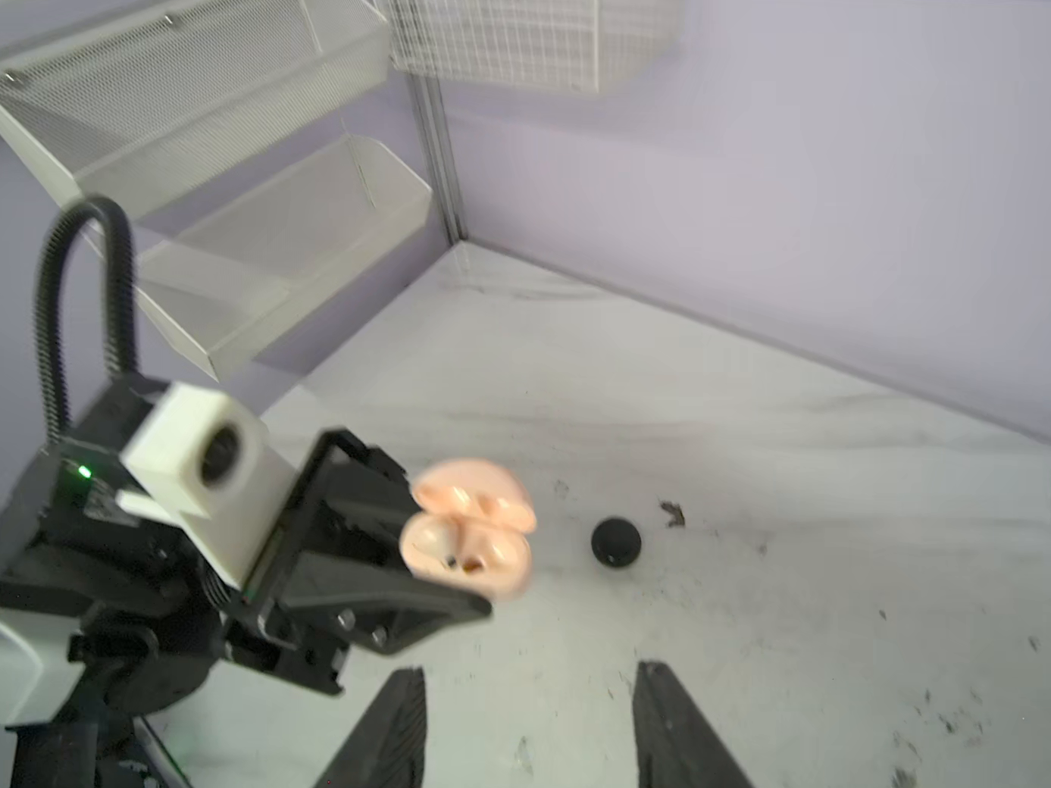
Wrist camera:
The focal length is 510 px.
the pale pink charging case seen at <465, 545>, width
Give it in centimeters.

4.0 cm

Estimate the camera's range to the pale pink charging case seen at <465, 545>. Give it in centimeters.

18.5 cm

